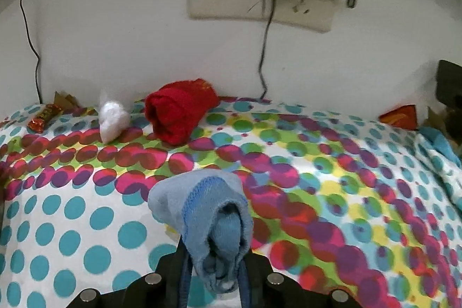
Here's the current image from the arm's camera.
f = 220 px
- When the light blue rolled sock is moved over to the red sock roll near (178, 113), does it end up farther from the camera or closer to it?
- Farther.
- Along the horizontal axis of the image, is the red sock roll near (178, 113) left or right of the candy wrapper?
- Right.
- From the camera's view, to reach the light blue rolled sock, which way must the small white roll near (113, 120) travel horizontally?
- Right.
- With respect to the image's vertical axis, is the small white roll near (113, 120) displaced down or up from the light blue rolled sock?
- Up.
